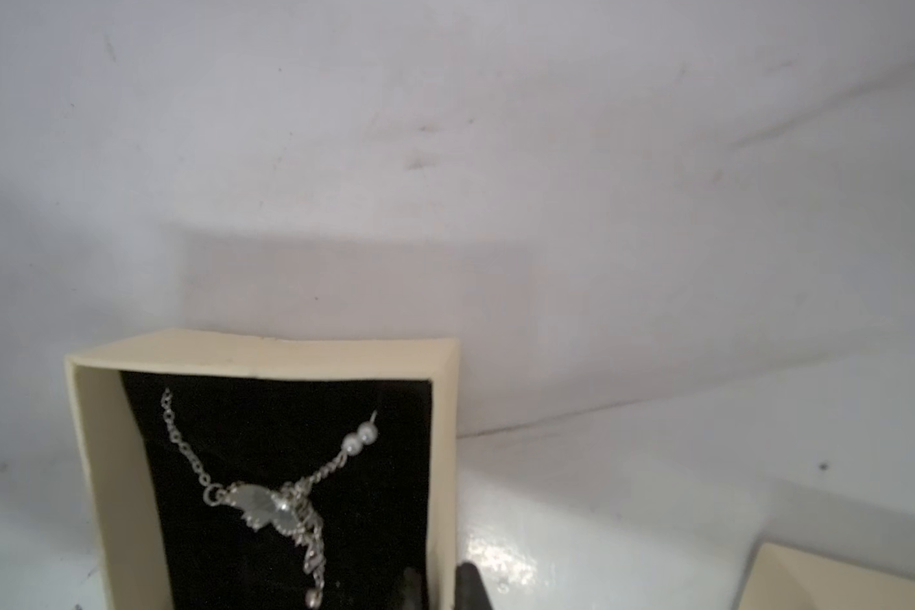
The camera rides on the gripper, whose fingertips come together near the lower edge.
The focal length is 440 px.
How far is the lift-off lid jewelry box located at (269, 457) from where the picture was taken? I need it in centimetres. Roughly is fine. Don't use digits. twelve centimetres
gripper cam: up or down to line up with the lift-off lid jewelry box located at (269, 457)? up
Does reaching the lift-off lid jewelry box located at (269, 457) mean moving the hand left or right? left
